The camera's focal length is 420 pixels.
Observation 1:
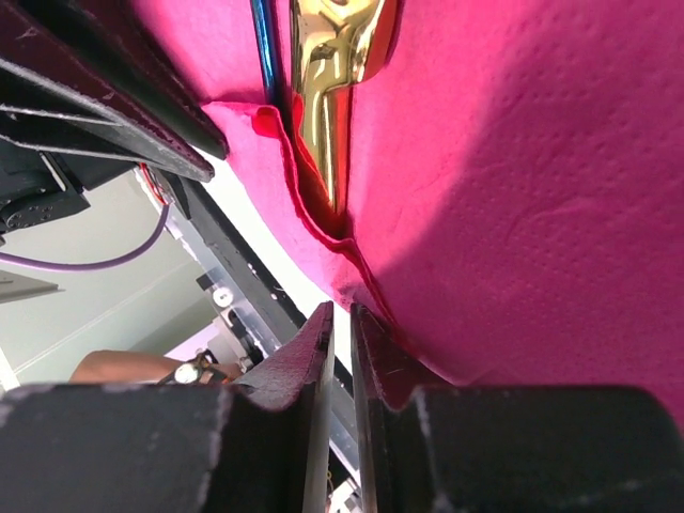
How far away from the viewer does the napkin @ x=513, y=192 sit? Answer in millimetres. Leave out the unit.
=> 58
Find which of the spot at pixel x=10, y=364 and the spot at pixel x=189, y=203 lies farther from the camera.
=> spot at pixel x=10, y=364
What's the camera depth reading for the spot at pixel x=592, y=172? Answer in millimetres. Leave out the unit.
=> 47
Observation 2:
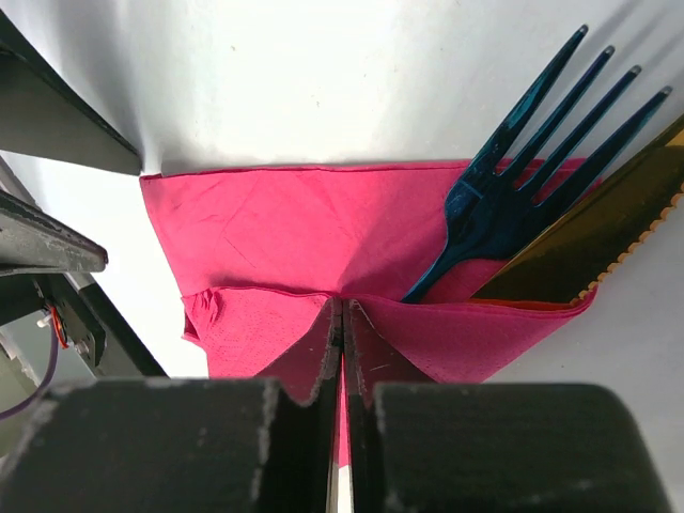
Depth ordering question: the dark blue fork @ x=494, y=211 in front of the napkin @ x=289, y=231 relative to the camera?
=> Yes.
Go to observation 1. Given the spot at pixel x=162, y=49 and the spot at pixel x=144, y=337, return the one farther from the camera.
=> spot at pixel x=144, y=337
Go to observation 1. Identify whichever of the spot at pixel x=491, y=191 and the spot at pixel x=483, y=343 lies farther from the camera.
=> spot at pixel x=483, y=343
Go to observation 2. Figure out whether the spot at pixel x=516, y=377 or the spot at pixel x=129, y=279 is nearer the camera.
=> spot at pixel x=516, y=377
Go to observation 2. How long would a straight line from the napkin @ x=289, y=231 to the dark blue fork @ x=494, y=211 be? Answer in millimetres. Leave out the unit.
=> 79
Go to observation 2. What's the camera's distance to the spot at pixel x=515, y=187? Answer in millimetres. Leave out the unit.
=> 98
